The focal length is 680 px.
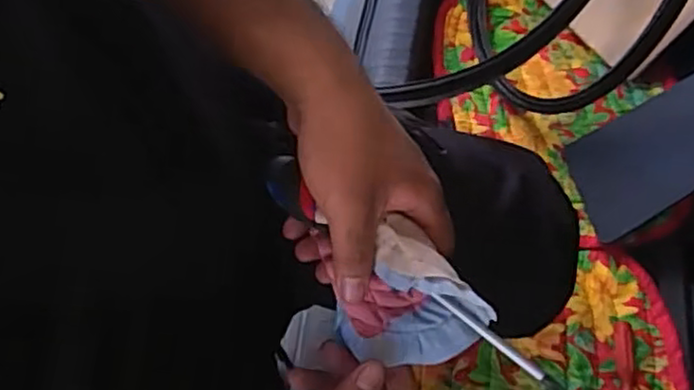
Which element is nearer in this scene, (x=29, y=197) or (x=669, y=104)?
(x=29, y=197)

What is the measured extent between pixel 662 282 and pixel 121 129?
0.766 m

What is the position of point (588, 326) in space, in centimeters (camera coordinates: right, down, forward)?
(30.7, 16.6, 86.7)

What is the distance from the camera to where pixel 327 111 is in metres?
0.375

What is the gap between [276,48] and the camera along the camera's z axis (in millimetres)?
369

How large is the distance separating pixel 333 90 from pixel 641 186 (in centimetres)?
70.5

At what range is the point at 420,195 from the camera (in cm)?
39.1

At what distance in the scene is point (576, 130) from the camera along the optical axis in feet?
3.455

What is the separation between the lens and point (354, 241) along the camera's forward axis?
37.1cm

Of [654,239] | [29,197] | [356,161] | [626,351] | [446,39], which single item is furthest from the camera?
[446,39]

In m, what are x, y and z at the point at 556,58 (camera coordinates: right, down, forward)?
(0.341, -0.223, 1.111)

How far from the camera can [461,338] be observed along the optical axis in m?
0.389

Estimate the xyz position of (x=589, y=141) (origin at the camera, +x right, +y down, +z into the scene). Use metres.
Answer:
(0.358, -0.079, 1.007)

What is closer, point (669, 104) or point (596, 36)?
point (669, 104)

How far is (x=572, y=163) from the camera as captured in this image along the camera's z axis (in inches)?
40.11

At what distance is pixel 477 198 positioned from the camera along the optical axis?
0.602 m

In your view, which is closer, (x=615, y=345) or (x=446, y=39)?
(x=615, y=345)

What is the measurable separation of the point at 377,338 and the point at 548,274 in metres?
0.301

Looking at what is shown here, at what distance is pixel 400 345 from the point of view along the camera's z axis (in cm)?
40.4

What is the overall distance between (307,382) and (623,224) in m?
0.668

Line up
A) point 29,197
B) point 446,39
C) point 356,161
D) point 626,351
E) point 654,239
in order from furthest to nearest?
1. point 446,39
2. point 654,239
3. point 626,351
4. point 29,197
5. point 356,161

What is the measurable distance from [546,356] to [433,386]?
152 mm

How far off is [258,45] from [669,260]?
76.2 cm
